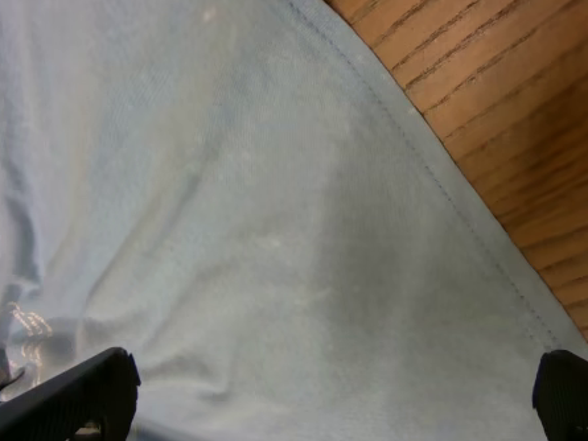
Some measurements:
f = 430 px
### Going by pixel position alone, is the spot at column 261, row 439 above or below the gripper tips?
below

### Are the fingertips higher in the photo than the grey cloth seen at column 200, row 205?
no

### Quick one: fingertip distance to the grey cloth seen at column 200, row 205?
about 12.6 centimeters

